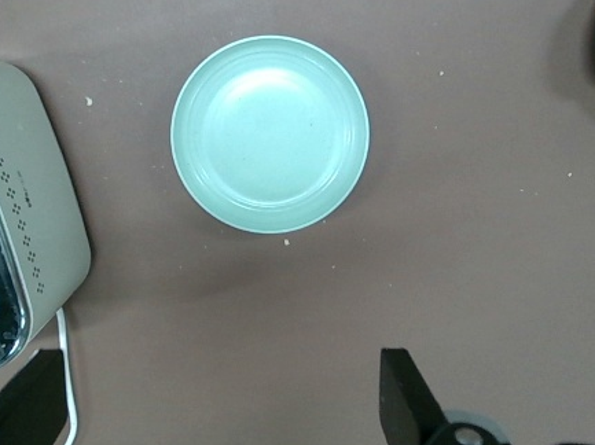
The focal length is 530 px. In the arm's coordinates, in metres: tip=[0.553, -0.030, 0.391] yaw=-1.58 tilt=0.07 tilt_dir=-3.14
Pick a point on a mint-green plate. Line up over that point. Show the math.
Mint-green plate: at (268, 135)
Going straight down, the gripper lands at: (248, 160)
Gap right in the picture ≈ 0.021 m
Gap up in the picture ≈ 0.025 m
Picture right, in the arm's axes = (cos(yaw), sin(yaw)) = (cos(-1.58), sin(-1.58)) = (-0.009, -1.000)
Picture up, in the arm's axes = (-sin(yaw), cos(yaw)) = (1.000, -0.009)
Move = gap right × picture right + gap up × picture up = 0.021 × (-0.009, -1.000) + 0.025 × (1.000, -0.009) = (0.025, -0.021) m
New position = tip + move = (0.553, -0.030) + (0.025, -0.021) = (0.578, -0.051) m
Length of the move = √(0.025² + (-0.021)²) = 0.033 m
Lined up before moving (within 0.02 m)? 0.033 ≥ 0.02, so no
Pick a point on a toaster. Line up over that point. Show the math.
Toaster: at (22, 194)
Going straight down, the gripper lands at: (248, 160)
Gap right in the picture ≈ -0.181 m
Gap up in the picture ≈ -0.006 m
Picture right, in the arm's axes = (cos(yaw), sin(yaw)) = (cos(-1.58), sin(-1.58)) = (-0.009, -1.000)
Picture up, in the arm's axes = (-sin(yaw), cos(yaw)) = (1.000, -0.009)
Move = gap right × picture right + gap up × picture up = -0.181 × (-0.009, -1.000) + (-0.006) × (1.000, -0.009) = (-0.004, 0.181) m
New position = tip + move = (0.553, -0.030) + (-0.004, 0.181) = (0.549, 0.151) m
Length of the move = √((-0.004)² + 0.181²) = 0.181 m
Lined up before moving (within 0.02 m)? 0.181 ≥ 0.02, so no
